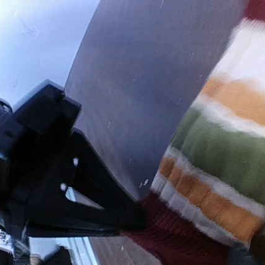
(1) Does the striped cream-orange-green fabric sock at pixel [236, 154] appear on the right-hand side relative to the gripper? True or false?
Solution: true
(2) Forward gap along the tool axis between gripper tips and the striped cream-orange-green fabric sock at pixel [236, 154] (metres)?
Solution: approximately 0.027 metres
